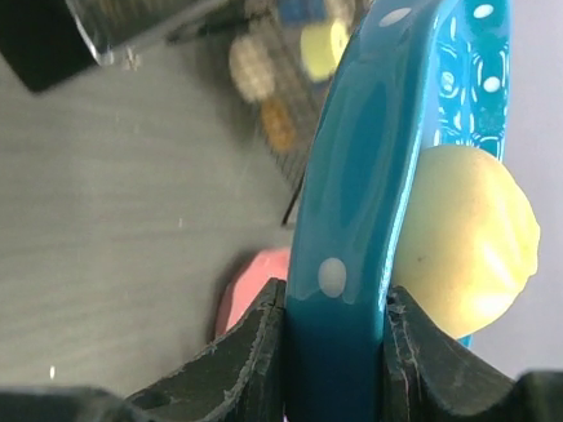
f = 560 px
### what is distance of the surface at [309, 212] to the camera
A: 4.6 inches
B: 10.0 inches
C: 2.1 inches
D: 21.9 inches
A

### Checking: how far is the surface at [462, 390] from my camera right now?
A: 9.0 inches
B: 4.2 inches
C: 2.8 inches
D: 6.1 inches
C

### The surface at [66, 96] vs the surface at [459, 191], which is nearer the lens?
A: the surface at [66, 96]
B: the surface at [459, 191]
B

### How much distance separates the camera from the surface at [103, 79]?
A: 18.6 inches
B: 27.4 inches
A

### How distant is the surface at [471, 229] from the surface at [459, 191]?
0.4 inches

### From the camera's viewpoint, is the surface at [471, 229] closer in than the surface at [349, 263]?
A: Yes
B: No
B

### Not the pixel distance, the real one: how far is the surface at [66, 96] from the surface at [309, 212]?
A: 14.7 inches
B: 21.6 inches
A

